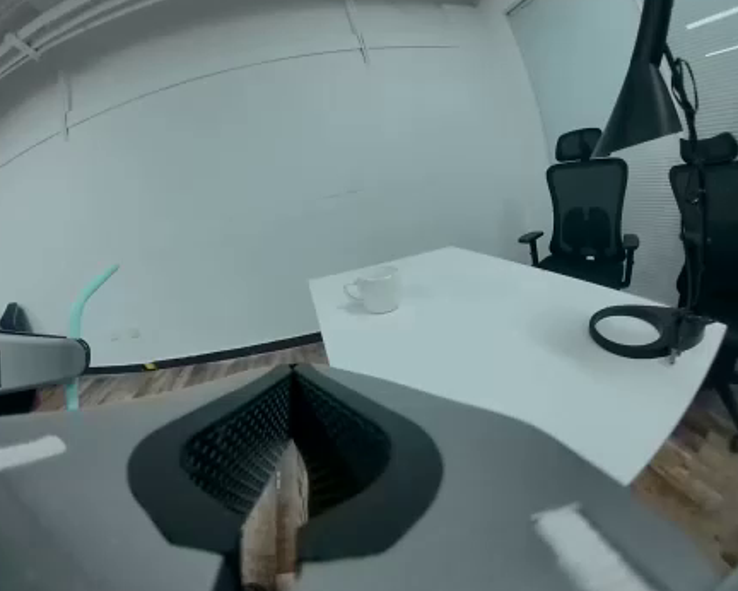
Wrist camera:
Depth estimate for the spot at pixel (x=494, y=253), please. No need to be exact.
Approximately 212 centimeters.
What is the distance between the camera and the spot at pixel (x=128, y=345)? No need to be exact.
Approximately 148 centimeters.
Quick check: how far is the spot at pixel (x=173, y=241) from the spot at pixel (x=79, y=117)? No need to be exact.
Approximately 131 centimeters.
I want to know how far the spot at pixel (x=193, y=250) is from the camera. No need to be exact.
Approximately 143 centimeters.
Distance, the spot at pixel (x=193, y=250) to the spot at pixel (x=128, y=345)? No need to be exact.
Approximately 100 centimeters.
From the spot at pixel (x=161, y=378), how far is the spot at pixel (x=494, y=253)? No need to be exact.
Approximately 275 centimeters.
